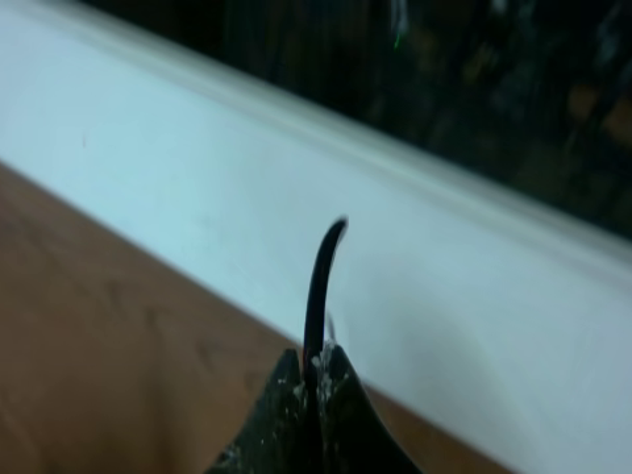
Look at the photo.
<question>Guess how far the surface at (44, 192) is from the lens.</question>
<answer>approximately 35.7 inches</answer>
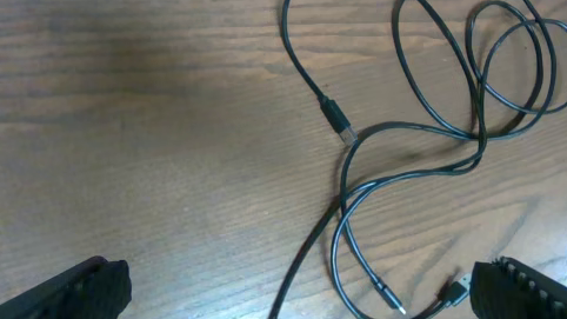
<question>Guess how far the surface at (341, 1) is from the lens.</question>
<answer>approximately 14.0 inches</answer>
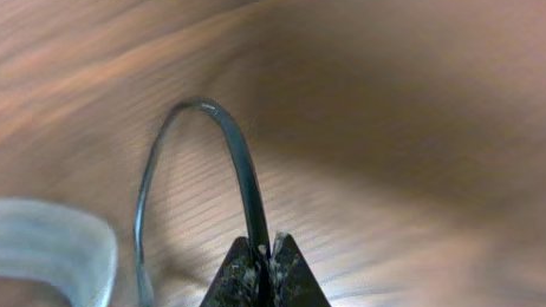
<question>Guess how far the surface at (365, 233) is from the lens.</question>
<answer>approximately 8.9 inches</answer>
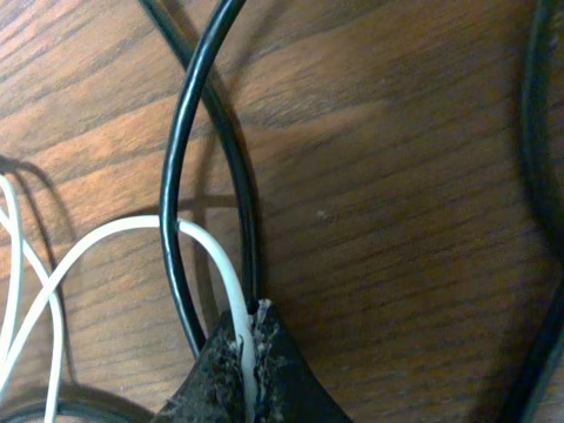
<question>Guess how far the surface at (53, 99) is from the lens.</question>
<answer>approximately 5.0 inches</answer>
